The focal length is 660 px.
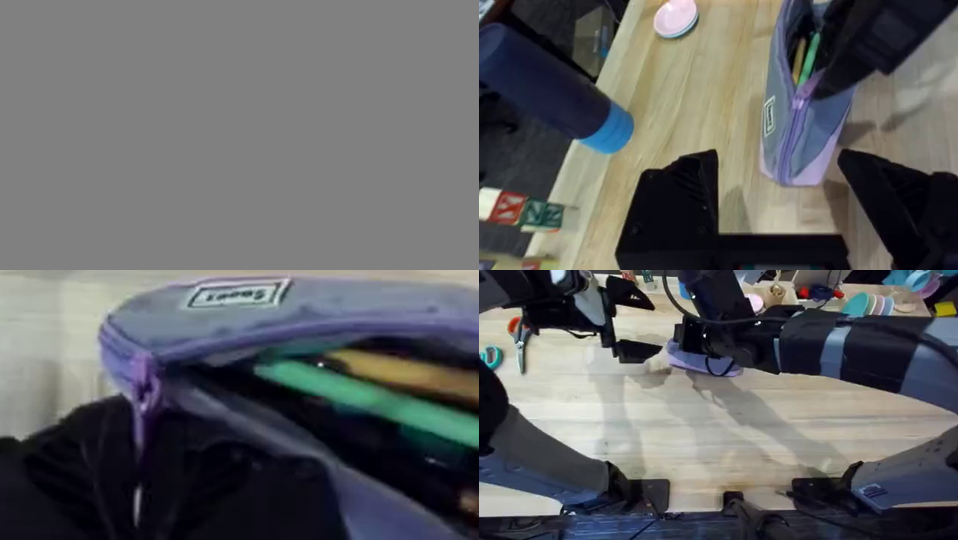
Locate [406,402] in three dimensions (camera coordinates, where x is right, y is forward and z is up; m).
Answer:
(0.055, 0.235, 0.001)

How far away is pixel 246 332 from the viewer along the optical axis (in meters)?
0.209

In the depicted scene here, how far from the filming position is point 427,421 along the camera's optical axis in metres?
0.236

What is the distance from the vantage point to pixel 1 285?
360 mm

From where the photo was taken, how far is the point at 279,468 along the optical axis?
0.149 m

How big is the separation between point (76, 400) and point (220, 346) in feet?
0.496

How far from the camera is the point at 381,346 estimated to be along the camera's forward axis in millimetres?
238

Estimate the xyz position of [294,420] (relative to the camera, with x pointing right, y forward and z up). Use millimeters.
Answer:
(18, 233, -5)

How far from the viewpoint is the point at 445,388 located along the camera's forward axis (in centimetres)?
23.7

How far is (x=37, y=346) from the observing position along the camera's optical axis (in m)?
0.348

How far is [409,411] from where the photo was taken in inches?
9.26

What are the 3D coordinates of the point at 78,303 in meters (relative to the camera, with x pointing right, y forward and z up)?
(-0.086, 0.340, 0.054)

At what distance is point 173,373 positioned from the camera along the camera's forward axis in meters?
0.211
